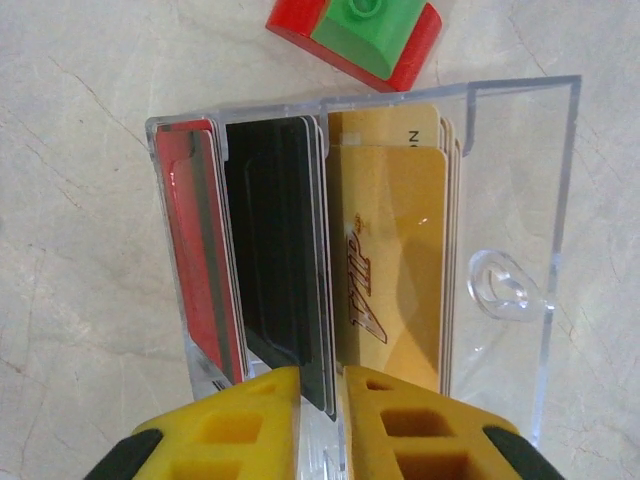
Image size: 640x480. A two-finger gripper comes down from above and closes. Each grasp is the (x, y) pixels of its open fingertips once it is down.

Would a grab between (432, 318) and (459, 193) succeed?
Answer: Yes

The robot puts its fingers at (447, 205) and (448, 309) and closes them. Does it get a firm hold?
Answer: Yes

